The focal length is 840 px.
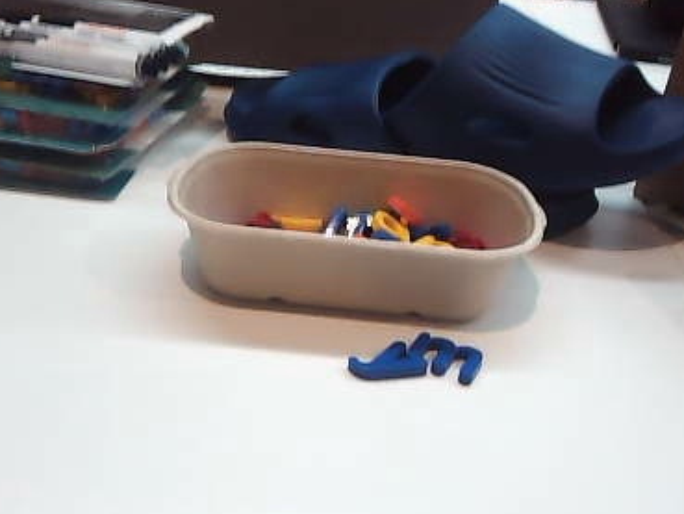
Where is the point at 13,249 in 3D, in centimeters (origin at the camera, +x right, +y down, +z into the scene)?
(-17.9, -0.4, 45.9)

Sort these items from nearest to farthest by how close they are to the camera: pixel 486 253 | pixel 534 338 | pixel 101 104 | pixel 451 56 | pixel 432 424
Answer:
pixel 432 424 < pixel 486 253 < pixel 534 338 < pixel 451 56 < pixel 101 104

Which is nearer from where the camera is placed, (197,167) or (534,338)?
(534,338)

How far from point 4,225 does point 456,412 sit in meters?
0.28

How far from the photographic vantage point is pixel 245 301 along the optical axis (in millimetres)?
431

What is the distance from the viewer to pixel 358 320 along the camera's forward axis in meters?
0.42

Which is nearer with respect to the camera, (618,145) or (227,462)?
(227,462)

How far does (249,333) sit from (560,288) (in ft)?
0.59

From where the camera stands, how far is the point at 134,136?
0.56 metres

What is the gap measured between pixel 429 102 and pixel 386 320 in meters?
0.16

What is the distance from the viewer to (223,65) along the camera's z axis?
71.3 cm

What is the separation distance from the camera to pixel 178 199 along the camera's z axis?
0.42 meters

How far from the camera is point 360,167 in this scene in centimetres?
48.6

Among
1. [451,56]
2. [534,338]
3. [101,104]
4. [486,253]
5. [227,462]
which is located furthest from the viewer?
[101,104]

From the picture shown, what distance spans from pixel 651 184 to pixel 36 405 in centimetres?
41.8

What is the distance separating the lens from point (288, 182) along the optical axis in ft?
1.61

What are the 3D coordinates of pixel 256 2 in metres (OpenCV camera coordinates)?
(-0.069, -0.204, 0.686)

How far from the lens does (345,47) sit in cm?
70.2

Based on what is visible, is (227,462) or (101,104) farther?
(101,104)

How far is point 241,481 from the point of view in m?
0.32

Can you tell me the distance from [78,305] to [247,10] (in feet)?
1.17

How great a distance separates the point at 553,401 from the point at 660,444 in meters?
0.05

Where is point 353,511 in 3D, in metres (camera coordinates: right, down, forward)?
(0.004, 0.094, 0.308)
